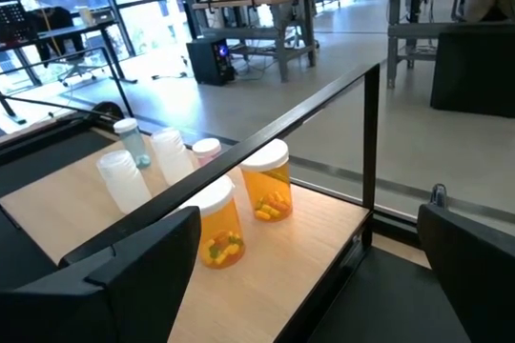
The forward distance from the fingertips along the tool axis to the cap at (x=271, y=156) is 15.2 centimetres.
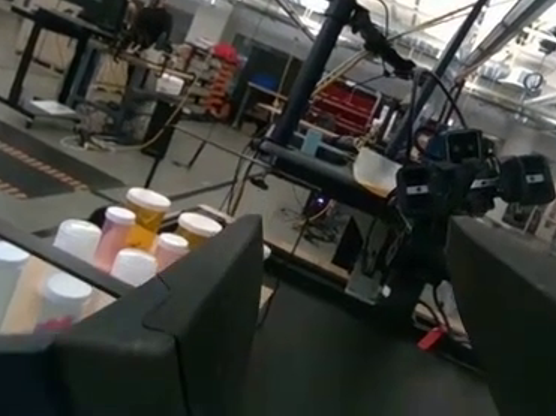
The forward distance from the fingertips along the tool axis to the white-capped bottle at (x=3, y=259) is 17.2 centimetres.
